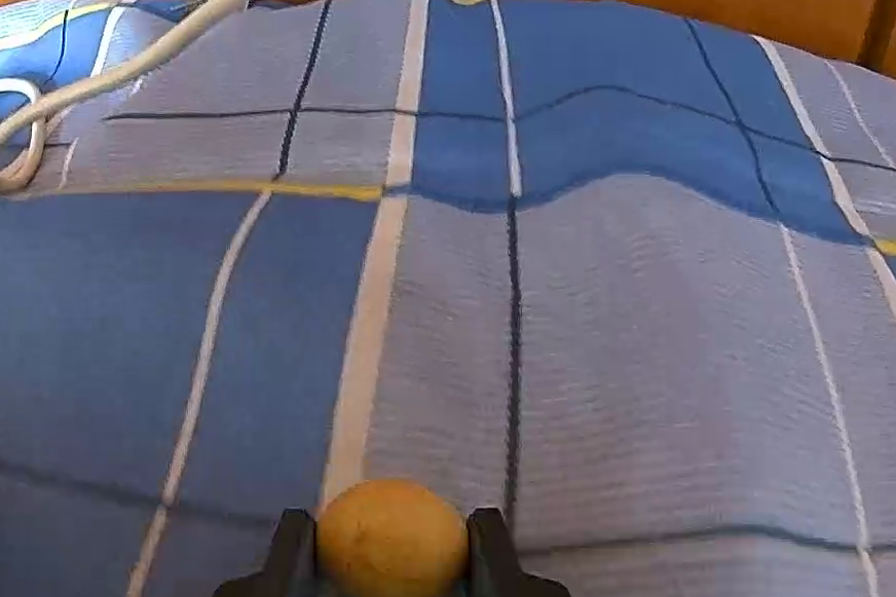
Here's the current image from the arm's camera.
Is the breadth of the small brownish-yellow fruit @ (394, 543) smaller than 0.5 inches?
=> No.
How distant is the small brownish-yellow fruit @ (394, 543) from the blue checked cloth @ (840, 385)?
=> 5.0 inches.
